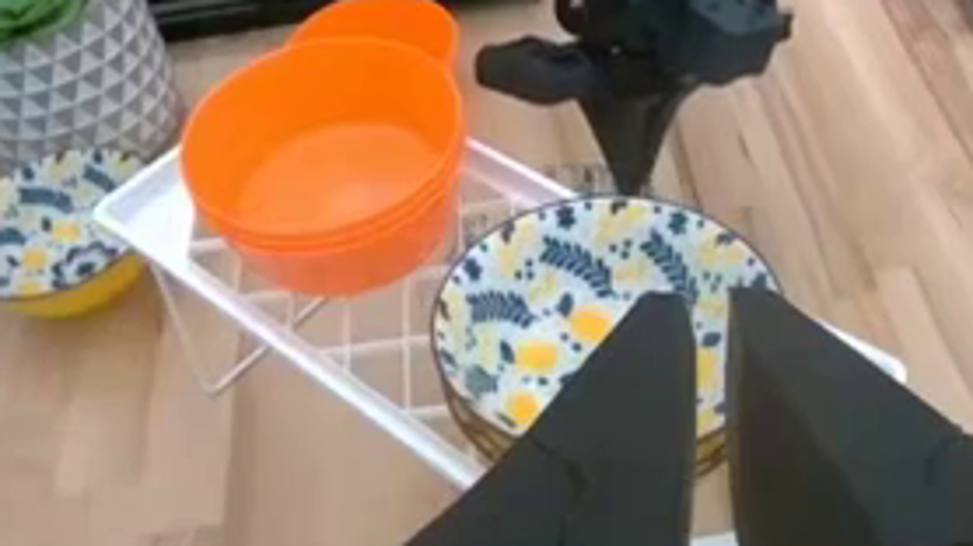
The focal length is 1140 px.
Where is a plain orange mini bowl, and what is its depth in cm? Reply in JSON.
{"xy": [320, 155], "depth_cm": 52.4}
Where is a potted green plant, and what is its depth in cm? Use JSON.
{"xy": [33, 19], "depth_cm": 67.5}
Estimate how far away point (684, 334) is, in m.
0.093
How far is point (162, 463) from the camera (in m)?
0.602
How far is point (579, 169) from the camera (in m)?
0.740
